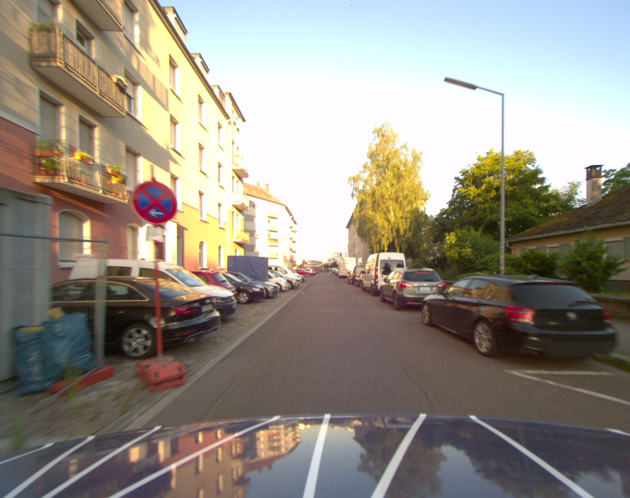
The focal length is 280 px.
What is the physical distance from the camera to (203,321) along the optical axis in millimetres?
5537

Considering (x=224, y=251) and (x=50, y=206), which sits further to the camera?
(x=224, y=251)

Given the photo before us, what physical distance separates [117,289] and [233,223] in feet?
78.8

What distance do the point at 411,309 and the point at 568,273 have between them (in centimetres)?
719

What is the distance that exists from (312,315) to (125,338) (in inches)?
247

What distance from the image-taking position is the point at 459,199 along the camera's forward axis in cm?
3297

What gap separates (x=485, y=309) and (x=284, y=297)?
1351 cm

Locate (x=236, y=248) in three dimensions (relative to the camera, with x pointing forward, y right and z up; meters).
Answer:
(28.18, -7.62, -0.04)

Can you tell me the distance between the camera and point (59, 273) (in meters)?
3.54

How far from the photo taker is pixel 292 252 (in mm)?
74701

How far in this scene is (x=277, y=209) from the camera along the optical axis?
61178 mm

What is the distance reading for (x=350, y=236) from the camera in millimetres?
76971

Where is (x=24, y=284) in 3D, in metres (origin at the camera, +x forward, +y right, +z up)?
(3.95, -3.89, -0.50)

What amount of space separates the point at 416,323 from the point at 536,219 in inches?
896

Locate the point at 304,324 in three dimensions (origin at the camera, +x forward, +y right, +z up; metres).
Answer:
(8.56, -0.30, -2.33)

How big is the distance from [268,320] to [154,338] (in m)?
5.09

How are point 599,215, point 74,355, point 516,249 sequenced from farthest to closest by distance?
point 516,249, point 599,215, point 74,355

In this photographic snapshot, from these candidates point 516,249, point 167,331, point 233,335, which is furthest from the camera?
point 516,249

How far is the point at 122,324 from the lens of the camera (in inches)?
187

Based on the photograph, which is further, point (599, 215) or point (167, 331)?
point (599, 215)

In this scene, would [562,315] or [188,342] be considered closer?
[562,315]

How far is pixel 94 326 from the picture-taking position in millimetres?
4508

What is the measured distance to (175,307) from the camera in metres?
4.97
